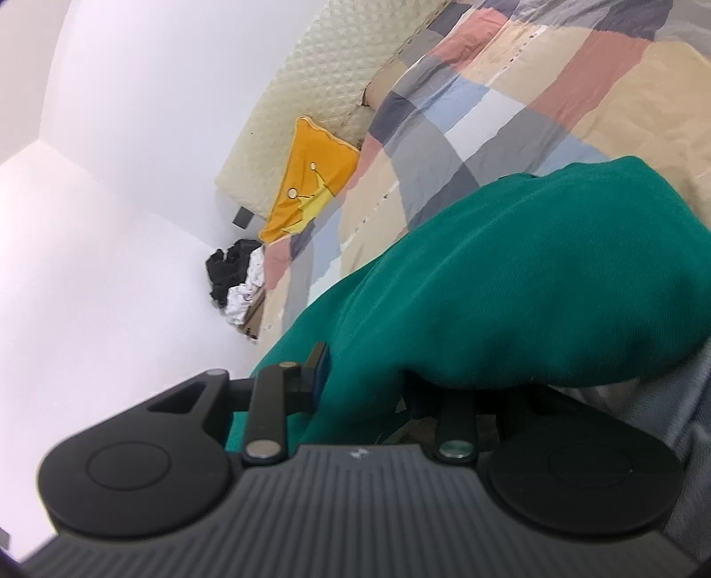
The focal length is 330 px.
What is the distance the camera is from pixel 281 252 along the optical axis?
1.310 meters

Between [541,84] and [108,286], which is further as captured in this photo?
[108,286]

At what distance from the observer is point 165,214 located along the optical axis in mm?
1757

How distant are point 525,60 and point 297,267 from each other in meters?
0.960

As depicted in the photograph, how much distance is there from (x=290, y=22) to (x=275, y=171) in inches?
27.46

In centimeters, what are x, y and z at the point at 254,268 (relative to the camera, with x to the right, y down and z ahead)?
(-54.1, -4.0, 160.9)

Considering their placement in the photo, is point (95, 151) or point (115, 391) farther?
point (95, 151)

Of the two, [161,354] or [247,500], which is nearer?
[247,500]

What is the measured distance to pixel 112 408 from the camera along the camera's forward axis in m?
1.045

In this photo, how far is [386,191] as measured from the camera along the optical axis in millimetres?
811

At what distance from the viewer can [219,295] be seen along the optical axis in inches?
65.03

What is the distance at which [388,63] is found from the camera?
3.496 feet

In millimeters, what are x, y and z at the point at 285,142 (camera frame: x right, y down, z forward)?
(-339, -592, 1355)

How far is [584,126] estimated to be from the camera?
0.326 meters

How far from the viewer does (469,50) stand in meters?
0.731

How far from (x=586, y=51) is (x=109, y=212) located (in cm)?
220.9

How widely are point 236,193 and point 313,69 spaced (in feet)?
2.433

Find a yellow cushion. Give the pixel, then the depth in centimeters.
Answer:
(307, 187), 130.3 centimeters
